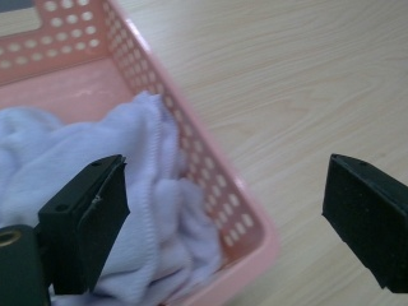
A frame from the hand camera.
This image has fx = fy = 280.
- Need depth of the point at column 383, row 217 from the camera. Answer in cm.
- About 7.2 centimetres
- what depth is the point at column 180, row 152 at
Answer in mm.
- About 217 millimetres
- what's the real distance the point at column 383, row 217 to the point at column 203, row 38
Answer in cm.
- About 34.4 centimetres
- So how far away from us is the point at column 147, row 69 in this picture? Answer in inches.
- About 9.2 inches
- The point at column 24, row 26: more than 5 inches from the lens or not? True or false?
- True
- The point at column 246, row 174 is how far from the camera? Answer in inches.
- About 10.6 inches
